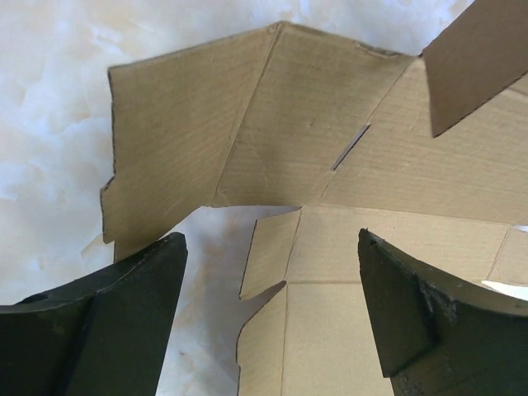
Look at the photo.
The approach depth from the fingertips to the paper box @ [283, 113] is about 0.8 inches.
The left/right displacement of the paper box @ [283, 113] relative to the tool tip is 0.2 inches right.
